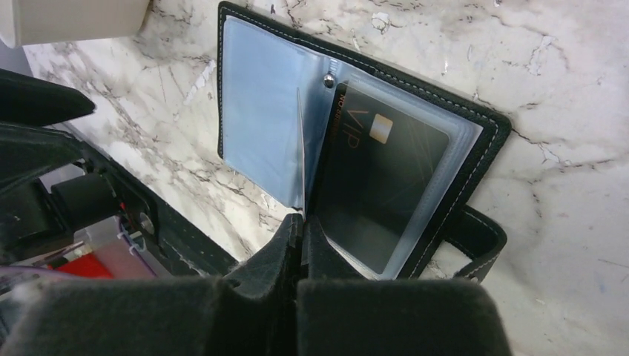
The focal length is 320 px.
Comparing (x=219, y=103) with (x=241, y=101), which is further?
(x=219, y=103)

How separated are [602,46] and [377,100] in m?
0.071

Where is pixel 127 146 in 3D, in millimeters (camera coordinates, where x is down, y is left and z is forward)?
(-38, 212, 358)

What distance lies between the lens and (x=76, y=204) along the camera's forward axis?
372 mm

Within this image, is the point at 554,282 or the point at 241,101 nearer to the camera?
the point at 554,282

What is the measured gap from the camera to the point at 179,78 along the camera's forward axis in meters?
0.239

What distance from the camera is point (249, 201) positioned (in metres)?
0.242

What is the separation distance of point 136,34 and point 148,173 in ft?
0.487

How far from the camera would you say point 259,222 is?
24.4 cm

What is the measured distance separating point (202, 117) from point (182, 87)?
0.028 m

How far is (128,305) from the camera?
32 mm

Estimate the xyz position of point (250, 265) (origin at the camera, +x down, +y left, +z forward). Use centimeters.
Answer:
(2.3, 1.8, 8.6)

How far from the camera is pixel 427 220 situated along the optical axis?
138mm

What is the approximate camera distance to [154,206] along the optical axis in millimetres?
370

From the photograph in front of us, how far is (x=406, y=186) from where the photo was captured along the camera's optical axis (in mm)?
138

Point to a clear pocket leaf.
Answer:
[302,170]

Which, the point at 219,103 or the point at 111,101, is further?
the point at 111,101

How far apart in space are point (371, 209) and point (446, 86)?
0.208 feet
